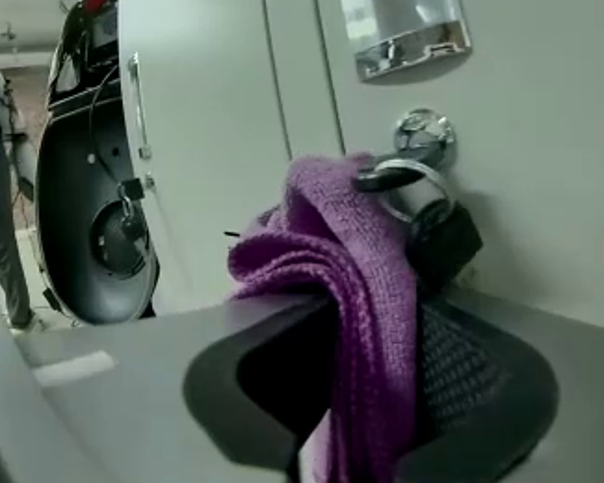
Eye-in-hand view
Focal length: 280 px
> How far off is the point at (407, 292) from the cloth at (341, 285)?
(A) 21 millimeters
(B) 160 millimeters
(C) 42 millimeters
(D) 82 millimeters
(A)
> Distance between the point at (415, 175) and the point at (445, 99) please
(A) 12 millimeters
(B) 19 millimeters
(C) 30 millimeters
(C)
> Of the point at (277, 201) and the point at (415, 175), which has the smaller depth?
(A) the point at (415, 175)
(B) the point at (277, 201)
(A)
> How much distance lies between the point at (277, 201) and the point at (409, 355), point to point?
(A) 97 millimeters
(B) 153 millimeters
(C) 375 millimeters
(D) 239 millimeters
(A)
> The cloth at (341, 285) is how far from the camera?
(A) 94 millimeters
(B) 45 millimeters
(A)
> Give me the range from the camera to the point at (229, 177).
(A) 126 millimeters
(B) 177 millimeters
(B)
